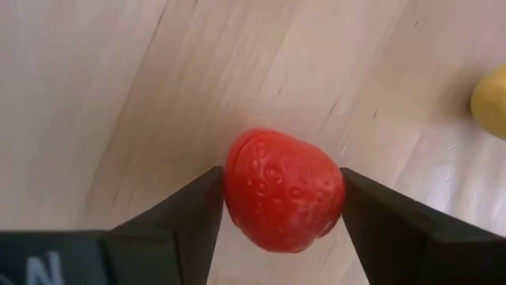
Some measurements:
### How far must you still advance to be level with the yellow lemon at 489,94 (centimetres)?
2.4 cm

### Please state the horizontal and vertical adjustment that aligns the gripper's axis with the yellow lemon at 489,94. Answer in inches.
4.0 in right; 1.3 in up

